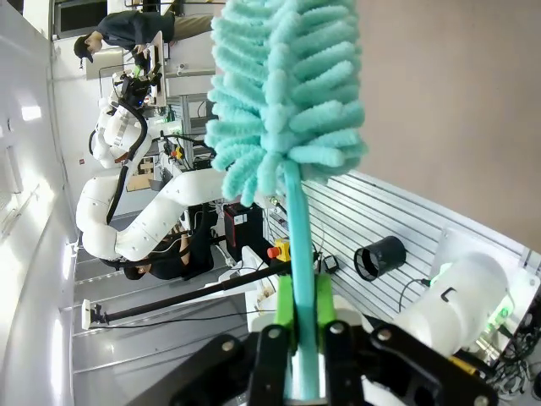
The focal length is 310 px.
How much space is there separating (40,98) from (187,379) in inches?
211.22

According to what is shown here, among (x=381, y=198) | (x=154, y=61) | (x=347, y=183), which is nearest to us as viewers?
(x=381, y=198)

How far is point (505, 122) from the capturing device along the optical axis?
0.928 ft

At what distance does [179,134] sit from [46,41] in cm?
420.1

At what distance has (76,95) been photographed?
15.075ft

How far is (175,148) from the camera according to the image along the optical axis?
7.977 ft

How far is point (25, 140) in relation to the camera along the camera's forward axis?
3020mm

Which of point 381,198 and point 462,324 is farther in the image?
point 381,198

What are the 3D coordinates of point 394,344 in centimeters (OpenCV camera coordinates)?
(4.8, 4.9, 9.9)

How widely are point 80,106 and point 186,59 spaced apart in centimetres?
274.2

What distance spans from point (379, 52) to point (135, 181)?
2974 millimetres

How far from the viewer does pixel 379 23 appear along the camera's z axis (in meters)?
0.408

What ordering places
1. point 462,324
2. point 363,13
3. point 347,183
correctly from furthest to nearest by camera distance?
point 347,183 → point 363,13 → point 462,324

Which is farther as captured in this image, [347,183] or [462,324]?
[347,183]

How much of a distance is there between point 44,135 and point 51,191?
2.957ft

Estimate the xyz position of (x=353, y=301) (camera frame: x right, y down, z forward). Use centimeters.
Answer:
(26.3, 26.5, 85.2)

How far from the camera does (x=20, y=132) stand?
9.264 ft

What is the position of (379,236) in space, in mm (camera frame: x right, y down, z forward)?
(282, 61, 712)

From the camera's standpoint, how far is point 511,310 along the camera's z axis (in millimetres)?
384

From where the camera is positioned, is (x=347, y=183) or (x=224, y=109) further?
(x=347, y=183)

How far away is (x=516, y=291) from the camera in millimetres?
375

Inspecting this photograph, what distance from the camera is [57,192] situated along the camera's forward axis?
4.284 meters

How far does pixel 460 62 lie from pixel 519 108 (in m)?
0.102
